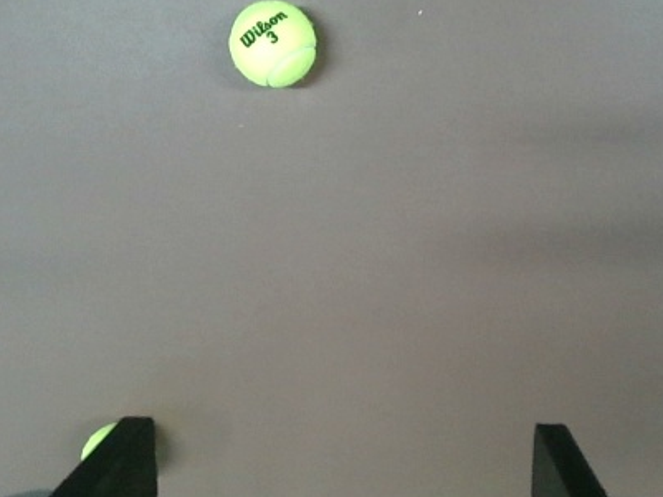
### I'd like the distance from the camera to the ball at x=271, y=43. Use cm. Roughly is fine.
49 cm

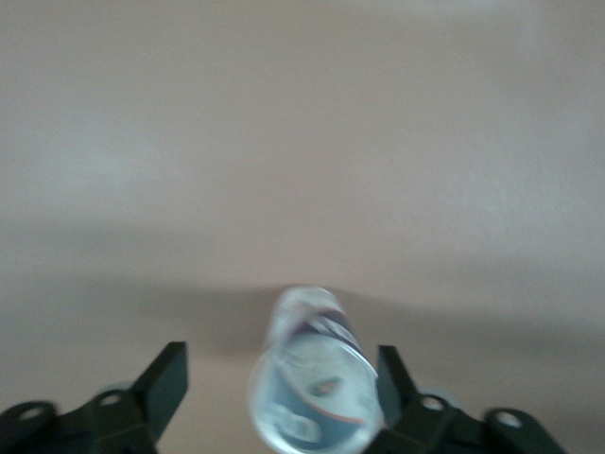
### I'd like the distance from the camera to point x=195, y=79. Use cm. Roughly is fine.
41 cm

